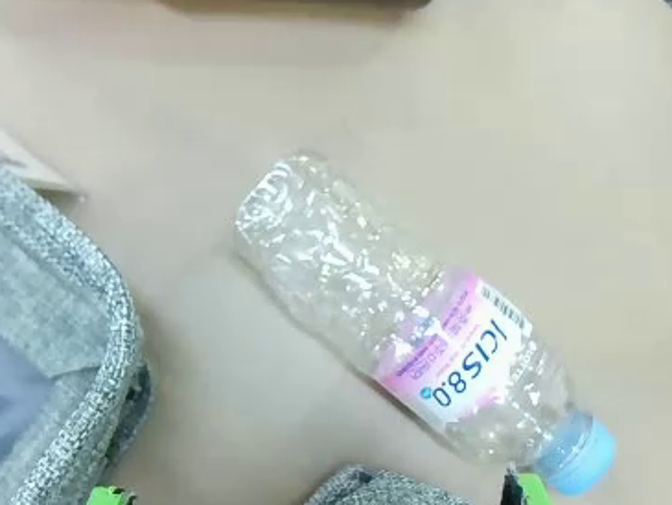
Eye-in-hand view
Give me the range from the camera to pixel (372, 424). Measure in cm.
Looks like 26.1 centimetres.
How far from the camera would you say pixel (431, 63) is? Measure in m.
Pixel (431, 63) sits about 0.304 metres away.
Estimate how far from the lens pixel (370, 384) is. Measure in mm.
Approximately 265 millimetres.
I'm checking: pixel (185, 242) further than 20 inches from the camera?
No.
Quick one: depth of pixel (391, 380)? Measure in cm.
That's 24.6 centimetres.
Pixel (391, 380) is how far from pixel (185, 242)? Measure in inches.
They're about 3.9 inches apart.
